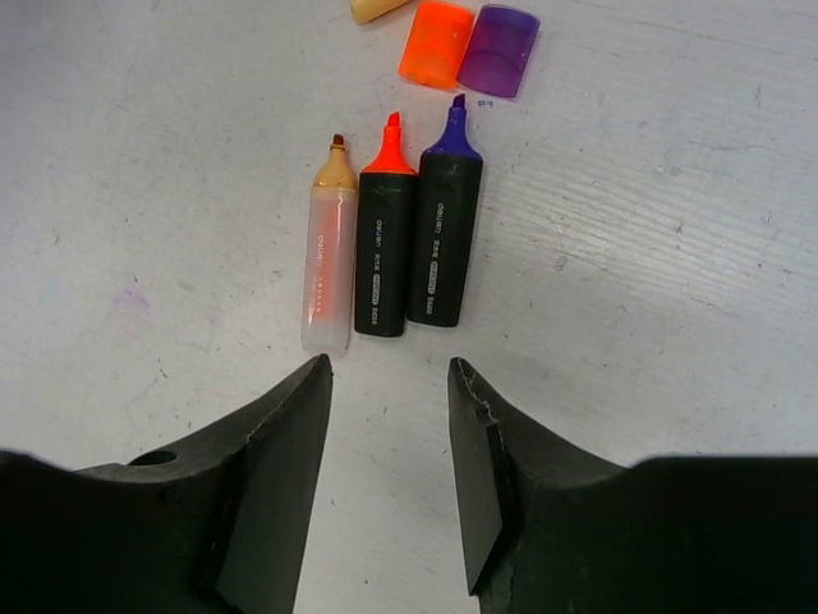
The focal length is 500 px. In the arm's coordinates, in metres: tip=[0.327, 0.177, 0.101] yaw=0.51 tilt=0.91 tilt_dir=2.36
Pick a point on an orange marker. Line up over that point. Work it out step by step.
Orange marker: at (334, 197)
Spot straight below the gripper: (457, 346)
Error right in the picture ≈ -0.054 m
Error up in the picture ≈ 0.067 m
Picture right, in the arm's axes = (cos(yaw), sin(yaw)) = (cos(0.51), sin(0.51)) = (0.873, 0.488)
Picture up, in the arm's axes = (-sin(yaw), cos(yaw)) = (-0.488, 0.873)
Move = error right * picture right + error up * picture up = -0.054 * (0.873, 0.488) + 0.067 * (-0.488, 0.873) = (-0.080, 0.032) m
New position = tip + move = (0.327, 0.177) + (-0.080, 0.032) = (0.247, 0.209) m
Length of the move = sqrt((-0.080)^2 + 0.032^2) = 0.086 m
Lined up before the move (within 0.02 m)? 0.086 >= 0.02, so no
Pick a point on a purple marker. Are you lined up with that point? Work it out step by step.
Purple marker: at (450, 163)
Spot straight below the gripper: (457, 346)
Error right in the picture ≈ 0.001 m
Error up in the picture ≈ 0.077 m
Picture right, in the arm's axes = (cos(yaw), sin(yaw)) = (cos(0.51), sin(0.51)) = (0.873, 0.488)
Picture up, in the arm's axes = (-sin(yaw), cos(yaw)) = (-0.488, 0.873)
Move = error right * picture right + error up * picture up = 0.001 * (0.873, 0.488) + 0.077 * (-0.488, 0.873) = (-0.037, 0.068) m
New position = tip + move = (0.327, 0.177) + (-0.037, 0.068) = (0.290, 0.245) m
Length of the move = sqrt((-0.037)^2 + 0.068^2) = 0.077 m
Lined up (within 0.02 m)? 0.077 >= 0.02, so no
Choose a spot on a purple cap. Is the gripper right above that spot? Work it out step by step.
Purple cap: at (504, 35)
Spot straight below the gripper: (457, 346)
Error right in the picture ≈ 0.023 m
Error up in the picture ≈ 0.128 m
Picture right, in the arm's axes = (cos(yaw), sin(yaw)) = (cos(0.51), sin(0.51)) = (0.873, 0.488)
Picture up, in the arm's axes = (-sin(yaw), cos(yaw)) = (-0.488, 0.873)
Move = error right * picture right + error up * picture up = 0.023 * (0.873, 0.488) + 0.128 * (-0.488, 0.873) = (-0.042, 0.123) m
New position = tip + move = (0.327, 0.177) + (-0.042, 0.123) = (0.285, 0.300) m
Length of the move = sqrt((-0.042)^2 + 0.123^2) = 0.130 m
Lined up (within 0.02 m)? 0.130 >= 0.02, so no
